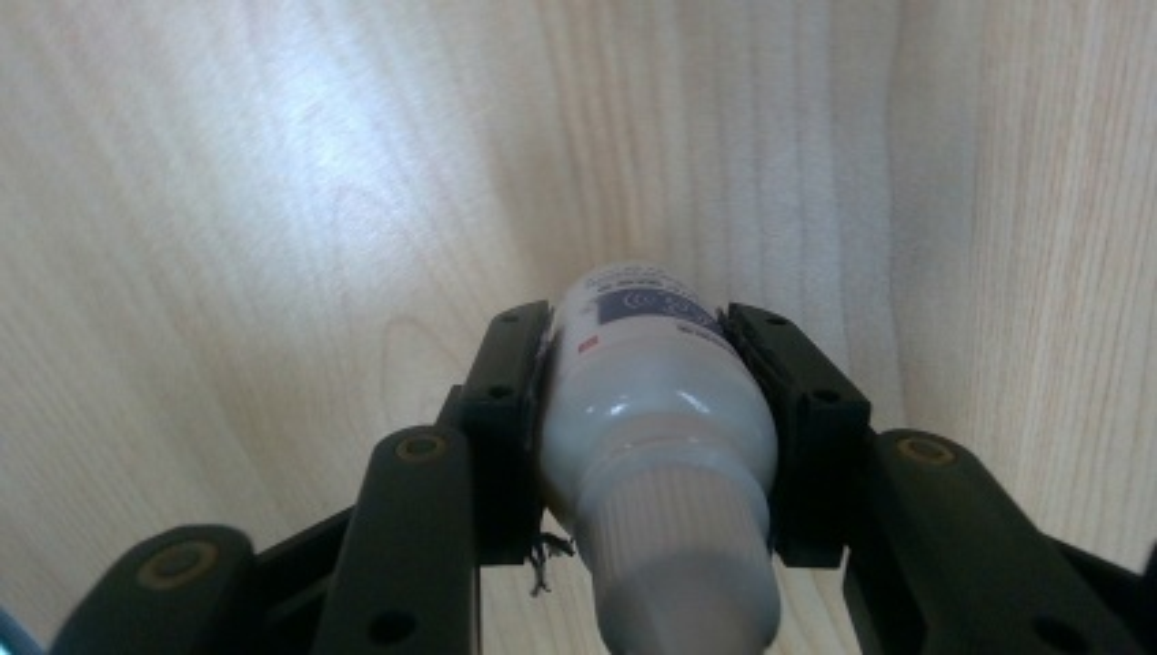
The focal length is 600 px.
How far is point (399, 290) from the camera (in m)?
0.128
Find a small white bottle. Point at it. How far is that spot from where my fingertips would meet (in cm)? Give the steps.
Where the fingertips would meet: at (624, 361), depth ≈ 11.2 cm
Small white bottle: at (656, 443), depth ≈ 6.7 cm
Forward = object depth - fingertip depth = 6.7 - 11.2 = -4.5 cm
Right of the fingertips ≈ 0.0 cm
Down from the fingertips ≈ 0.7 cm
Total distance = √(forward² + right² + down²) = √((-4.5)² + 0.0² + 0.7²) = 4.6 cm
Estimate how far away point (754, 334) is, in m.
0.093
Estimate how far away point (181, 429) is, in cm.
13.7
